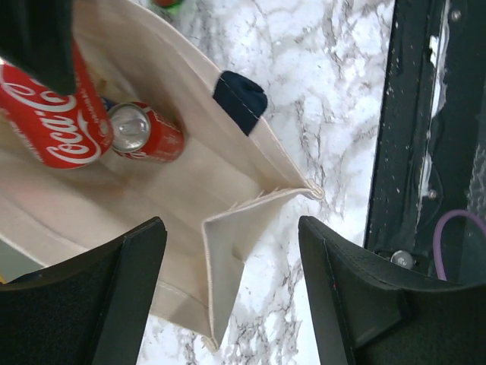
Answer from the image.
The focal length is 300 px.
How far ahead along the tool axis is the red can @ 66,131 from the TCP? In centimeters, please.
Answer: 8.8 cm
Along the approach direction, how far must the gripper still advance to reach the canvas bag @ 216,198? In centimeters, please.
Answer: 18.2 cm
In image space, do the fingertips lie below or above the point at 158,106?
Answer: below
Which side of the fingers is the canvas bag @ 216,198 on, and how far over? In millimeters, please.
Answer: left: 33 mm
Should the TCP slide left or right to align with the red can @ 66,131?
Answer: left
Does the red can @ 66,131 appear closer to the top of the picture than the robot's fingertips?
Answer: yes
